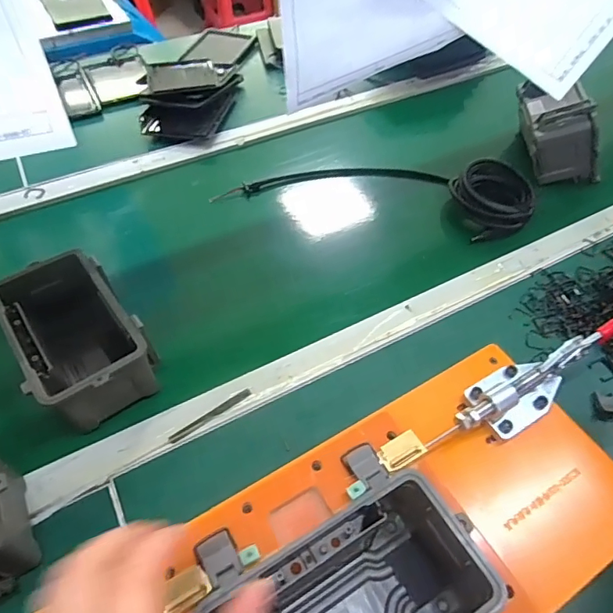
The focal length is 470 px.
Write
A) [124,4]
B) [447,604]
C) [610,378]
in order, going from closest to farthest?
[447,604]
[610,378]
[124,4]

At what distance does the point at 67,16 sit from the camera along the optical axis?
1.054 meters

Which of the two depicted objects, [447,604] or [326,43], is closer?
[326,43]

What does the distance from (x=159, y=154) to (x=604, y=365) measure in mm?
682

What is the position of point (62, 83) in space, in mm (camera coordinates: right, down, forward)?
(-451, -414, 909)

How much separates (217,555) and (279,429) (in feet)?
0.551

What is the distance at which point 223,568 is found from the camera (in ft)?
0.965

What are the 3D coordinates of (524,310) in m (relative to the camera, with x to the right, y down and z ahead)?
(0.258, 0.004, 0.552)

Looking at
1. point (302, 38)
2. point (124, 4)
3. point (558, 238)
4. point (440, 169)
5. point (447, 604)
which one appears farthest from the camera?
point (124, 4)

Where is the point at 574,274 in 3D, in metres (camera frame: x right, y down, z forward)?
(0.337, -0.040, 0.585)

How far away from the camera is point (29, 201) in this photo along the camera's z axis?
70.1 cm

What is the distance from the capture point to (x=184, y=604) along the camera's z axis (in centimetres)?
28.1

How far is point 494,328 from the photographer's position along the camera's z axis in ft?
1.775

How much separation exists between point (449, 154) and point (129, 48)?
0.702m

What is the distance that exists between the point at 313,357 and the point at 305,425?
0.079m

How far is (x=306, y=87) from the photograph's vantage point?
315 millimetres

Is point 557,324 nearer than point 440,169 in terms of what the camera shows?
Yes

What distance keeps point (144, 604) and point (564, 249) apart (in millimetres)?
614

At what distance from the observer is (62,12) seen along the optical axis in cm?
106.7

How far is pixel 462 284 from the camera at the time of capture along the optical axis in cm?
57.0

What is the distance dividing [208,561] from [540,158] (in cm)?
65.6

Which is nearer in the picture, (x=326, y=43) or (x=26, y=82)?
(x=26, y=82)

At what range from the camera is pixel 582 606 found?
0.368 meters
